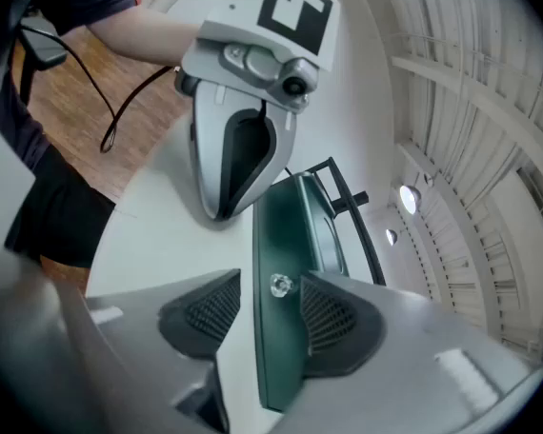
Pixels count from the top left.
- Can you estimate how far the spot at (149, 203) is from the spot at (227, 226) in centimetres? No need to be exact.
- Close to 7 centimeters.
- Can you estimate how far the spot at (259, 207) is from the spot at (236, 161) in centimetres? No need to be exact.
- Close to 6 centimeters.
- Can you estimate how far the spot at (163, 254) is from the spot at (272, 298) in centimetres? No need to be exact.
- Close to 9 centimeters.
